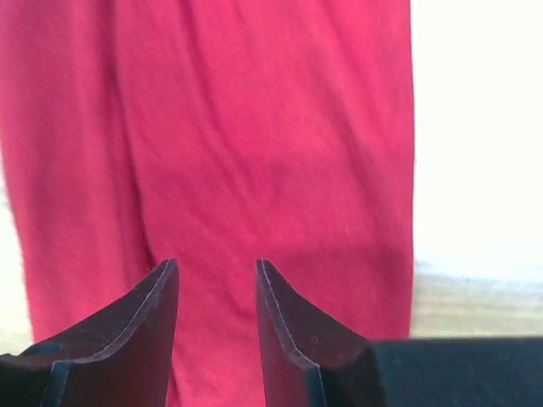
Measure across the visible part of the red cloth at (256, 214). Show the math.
Physical size ≈ 22.4 cm
Edge pixels: (14, 214), (410, 214)
Size in the image = 410 - 14 = 396 px
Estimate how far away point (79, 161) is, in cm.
23.5
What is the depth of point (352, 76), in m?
0.20
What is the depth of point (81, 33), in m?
0.22
